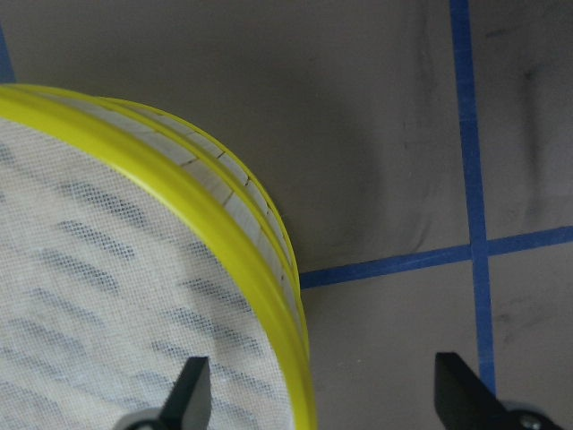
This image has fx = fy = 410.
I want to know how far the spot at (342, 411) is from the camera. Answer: 262mm
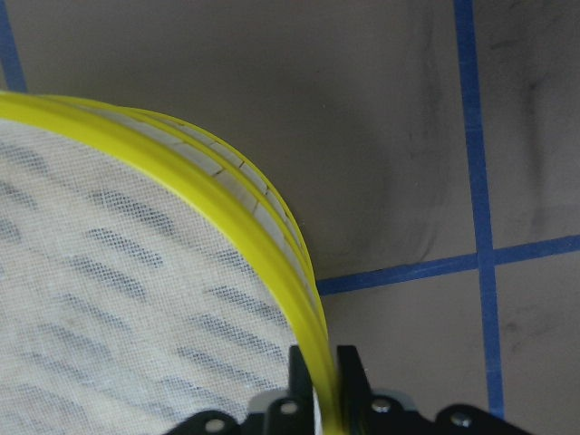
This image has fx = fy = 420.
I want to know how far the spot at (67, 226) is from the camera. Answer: 177mm
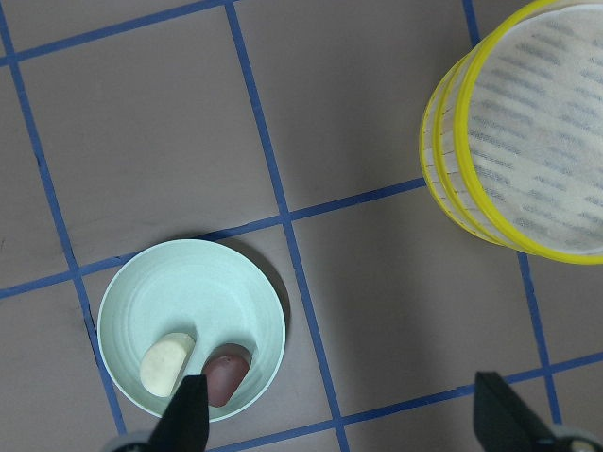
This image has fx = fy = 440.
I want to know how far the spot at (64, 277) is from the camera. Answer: 487mm
